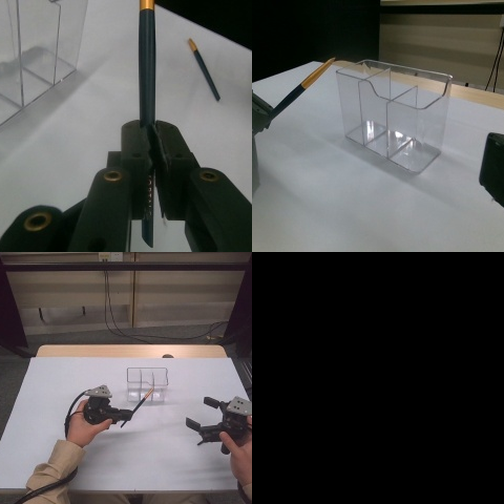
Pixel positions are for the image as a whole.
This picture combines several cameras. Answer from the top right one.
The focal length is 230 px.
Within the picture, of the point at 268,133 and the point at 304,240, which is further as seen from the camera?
the point at 268,133

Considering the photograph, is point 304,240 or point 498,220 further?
point 498,220

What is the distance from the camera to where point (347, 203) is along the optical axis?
0.233m

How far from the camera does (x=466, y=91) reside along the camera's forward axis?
0.496 meters

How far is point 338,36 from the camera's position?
130.0cm

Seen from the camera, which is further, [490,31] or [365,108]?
[490,31]

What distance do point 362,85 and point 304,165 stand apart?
0.413ft

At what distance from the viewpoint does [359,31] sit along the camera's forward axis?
4.517 feet

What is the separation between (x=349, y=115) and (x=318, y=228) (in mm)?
147

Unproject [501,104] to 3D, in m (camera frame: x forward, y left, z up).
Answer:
(0.441, -0.219, 0.039)

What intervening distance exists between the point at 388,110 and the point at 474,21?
135.9 cm

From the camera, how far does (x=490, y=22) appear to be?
52.04 inches

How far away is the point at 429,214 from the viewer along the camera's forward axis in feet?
0.728

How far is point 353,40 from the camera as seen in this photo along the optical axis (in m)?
1.375

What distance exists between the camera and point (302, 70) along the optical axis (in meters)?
0.612

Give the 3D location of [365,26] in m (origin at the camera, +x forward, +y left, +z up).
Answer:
(1.391, 0.076, 0.606)

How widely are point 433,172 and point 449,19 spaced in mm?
1408
